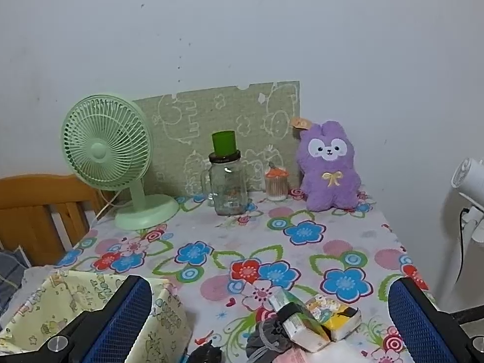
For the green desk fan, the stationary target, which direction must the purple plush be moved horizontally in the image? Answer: Left
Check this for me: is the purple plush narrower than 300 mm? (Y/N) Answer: Y
